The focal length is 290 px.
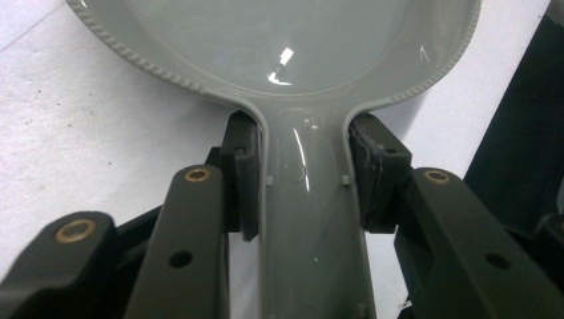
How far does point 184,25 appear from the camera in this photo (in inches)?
4.74

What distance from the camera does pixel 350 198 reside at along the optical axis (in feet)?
0.294

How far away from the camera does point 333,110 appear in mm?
105

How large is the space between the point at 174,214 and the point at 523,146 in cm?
18.9

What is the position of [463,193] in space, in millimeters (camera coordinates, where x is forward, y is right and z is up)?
(72, 45, -8)

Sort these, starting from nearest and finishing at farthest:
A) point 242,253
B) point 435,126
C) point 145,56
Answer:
1. point 145,56
2. point 242,253
3. point 435,126

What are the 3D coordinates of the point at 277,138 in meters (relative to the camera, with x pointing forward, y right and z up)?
(0.098, -0.002, 0.007)

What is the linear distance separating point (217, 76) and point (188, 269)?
87 millimetres

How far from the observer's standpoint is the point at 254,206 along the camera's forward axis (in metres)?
0.086

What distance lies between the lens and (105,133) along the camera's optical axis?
0.116 metres

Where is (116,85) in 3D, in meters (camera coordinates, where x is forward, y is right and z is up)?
(0.121, -0.070, 0.031)

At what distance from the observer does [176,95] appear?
125 millimetres

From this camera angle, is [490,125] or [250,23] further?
[490,125]

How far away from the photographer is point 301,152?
3.76 inches

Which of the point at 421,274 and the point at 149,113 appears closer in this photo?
the point at 421,274

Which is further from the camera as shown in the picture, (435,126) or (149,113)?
(435,126)

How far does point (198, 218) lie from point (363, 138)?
5.5 cm

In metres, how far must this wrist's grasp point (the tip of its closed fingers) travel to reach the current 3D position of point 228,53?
0.059

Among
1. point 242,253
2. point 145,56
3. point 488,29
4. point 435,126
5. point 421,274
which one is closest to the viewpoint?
point 421,274

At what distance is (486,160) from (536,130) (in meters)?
0.044

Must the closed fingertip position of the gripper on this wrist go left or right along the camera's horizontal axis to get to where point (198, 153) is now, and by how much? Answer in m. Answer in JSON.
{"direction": "left", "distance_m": 0.045}

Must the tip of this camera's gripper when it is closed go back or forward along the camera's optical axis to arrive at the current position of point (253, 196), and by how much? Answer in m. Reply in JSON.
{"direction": "back", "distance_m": 0.027}

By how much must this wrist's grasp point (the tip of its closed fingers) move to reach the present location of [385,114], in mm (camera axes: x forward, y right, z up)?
(35, 42, 25)

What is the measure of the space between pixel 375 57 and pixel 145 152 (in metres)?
0.110

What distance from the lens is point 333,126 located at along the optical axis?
3.94 inches

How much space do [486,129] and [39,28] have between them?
22.1cm

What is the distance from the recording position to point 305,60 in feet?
0.423
